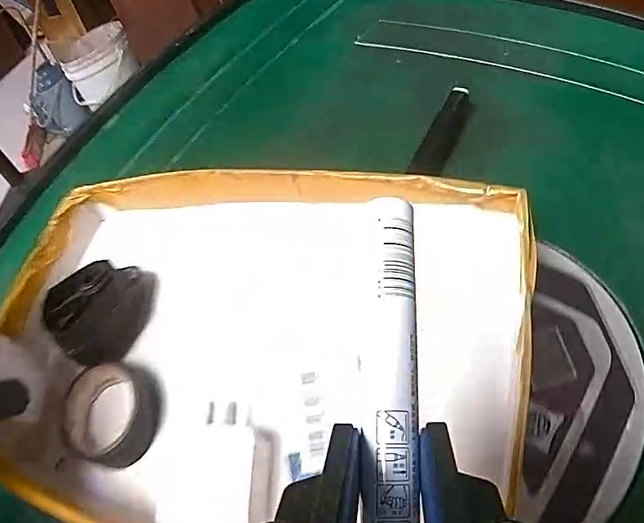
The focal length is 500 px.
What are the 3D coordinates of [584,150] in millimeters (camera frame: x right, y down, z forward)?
(170, -77, 293)

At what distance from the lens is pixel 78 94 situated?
1804mm

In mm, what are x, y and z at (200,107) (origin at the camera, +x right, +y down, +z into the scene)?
(-109, -136, 419)

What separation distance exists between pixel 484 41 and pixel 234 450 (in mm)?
377

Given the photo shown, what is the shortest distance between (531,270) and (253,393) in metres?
0.143

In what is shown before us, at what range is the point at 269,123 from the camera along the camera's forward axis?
0.378m

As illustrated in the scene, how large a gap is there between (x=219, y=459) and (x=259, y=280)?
0.345 ft

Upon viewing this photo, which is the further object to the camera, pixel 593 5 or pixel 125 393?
pixel 593 5

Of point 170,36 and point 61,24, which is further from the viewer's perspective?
point 61,24

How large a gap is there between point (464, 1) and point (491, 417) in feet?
1.378

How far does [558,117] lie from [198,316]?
27.3 cm

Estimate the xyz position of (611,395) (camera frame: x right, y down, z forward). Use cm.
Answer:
(13.4, 6.1, 19.9)

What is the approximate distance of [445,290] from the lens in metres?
0.237

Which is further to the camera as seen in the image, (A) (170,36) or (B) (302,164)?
(A) (170,36)

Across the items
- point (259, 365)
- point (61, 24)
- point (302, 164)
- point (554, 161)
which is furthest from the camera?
point (61, 24)

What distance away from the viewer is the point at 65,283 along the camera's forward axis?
0.282m

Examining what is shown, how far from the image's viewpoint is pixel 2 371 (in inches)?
8.71

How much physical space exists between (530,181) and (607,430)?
0.523 feet

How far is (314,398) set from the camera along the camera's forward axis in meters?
0.196

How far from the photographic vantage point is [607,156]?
0.935 feet

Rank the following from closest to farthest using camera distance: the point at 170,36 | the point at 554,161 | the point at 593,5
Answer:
the point at 554,161
the point at 593,5
the point at 170,36

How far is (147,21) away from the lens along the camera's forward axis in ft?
4.919

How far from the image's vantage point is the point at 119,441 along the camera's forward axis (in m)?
0.225
